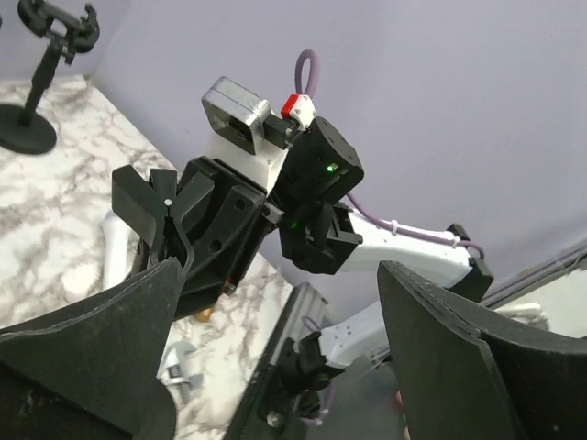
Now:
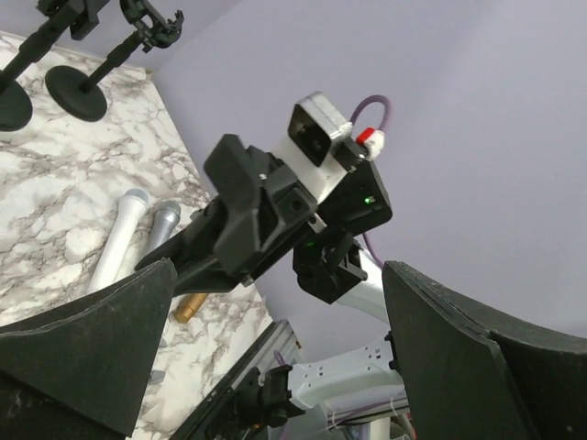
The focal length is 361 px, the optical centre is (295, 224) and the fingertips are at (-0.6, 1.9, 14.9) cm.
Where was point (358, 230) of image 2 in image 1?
[335, 198]
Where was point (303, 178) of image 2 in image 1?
[244, 171]
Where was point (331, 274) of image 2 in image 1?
[323, 249]
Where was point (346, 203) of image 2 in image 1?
[309, 179]
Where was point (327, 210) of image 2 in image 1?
[295, 190]
